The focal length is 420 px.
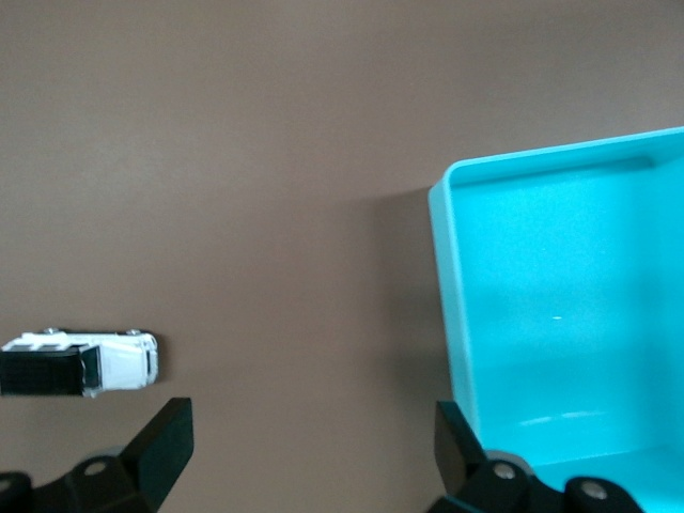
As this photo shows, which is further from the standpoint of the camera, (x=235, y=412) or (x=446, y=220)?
(x=235, y=412)

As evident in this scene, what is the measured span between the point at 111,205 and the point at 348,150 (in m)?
0.234

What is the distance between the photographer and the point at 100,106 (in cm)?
38.7

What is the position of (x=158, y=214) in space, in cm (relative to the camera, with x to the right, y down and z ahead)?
(-17.9, -4.2, 39.7)

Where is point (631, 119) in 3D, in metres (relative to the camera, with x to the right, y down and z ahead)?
(0.277, -0.135, 0.396)

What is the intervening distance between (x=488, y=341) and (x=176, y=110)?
0.377 m

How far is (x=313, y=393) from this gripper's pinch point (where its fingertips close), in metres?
0.262

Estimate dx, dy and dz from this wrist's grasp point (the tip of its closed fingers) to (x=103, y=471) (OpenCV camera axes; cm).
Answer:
(-5.1, -0.5, -5.9)

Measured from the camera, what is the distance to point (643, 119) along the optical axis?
1.301 feet

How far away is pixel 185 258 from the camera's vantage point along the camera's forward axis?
40.1cm

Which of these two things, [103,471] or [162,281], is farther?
[162,281]

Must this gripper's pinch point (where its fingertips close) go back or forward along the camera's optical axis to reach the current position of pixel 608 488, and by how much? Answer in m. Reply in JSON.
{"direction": "back", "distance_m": 0.070}

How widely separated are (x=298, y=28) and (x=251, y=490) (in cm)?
45.7

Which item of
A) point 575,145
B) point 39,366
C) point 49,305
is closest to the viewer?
point 575,145

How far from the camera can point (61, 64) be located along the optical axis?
1.258 ft

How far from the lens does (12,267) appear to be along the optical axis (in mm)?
399

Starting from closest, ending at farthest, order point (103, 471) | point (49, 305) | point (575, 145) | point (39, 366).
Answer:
point (103, 471)
point (575, 145)
point (39, 366)
point (49, 305)

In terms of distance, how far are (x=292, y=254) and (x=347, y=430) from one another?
0.186 meters

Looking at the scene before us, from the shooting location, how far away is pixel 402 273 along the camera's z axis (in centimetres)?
40.5

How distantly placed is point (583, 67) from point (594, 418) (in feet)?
1.148

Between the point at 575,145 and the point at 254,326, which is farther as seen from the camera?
the point at 254,326

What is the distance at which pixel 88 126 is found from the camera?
1.275 ft

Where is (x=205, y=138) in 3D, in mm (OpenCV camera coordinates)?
(-132, -114, 391)

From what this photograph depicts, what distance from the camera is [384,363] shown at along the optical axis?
412 millimetres

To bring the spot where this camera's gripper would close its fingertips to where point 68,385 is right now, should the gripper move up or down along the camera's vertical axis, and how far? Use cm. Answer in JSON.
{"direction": "down", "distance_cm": 5.2}

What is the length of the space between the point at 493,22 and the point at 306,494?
50.0 cm

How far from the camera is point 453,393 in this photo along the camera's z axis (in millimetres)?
408
